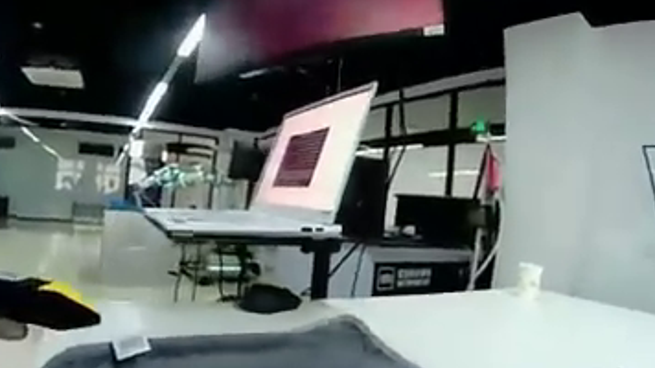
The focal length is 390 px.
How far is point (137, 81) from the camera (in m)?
4.673
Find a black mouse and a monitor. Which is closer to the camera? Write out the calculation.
Black mouse: pixel (264, 299), depth ≈ 55.5 cm
Monitor: pixel (311, 155), depth ≈ 68.6 cm
Comparison: 55.5 < 68.6
Answer: black mouse
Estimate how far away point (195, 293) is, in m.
3.583
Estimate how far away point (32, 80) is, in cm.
408.4
